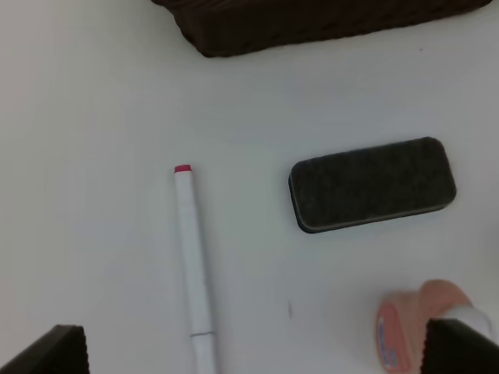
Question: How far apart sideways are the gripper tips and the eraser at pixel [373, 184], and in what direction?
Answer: 8.9 centimetres to the right

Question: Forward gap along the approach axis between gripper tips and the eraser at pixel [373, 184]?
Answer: 23.4 centimetres

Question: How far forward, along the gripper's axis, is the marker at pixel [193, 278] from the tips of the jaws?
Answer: 19.6 centimetres

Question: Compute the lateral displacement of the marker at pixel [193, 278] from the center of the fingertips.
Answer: 3.2 centimetres to the left

